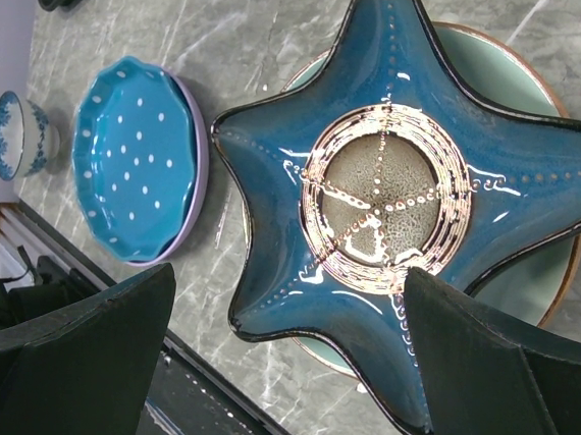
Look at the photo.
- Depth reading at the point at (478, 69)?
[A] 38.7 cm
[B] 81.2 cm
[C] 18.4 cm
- C
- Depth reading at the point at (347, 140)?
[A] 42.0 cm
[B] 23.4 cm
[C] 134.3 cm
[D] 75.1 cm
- B
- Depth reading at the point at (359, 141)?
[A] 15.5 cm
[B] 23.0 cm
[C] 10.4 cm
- B
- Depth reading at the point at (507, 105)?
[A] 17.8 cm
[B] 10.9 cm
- A
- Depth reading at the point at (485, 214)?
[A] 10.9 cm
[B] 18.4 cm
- B
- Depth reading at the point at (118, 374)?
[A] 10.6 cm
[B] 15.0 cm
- A
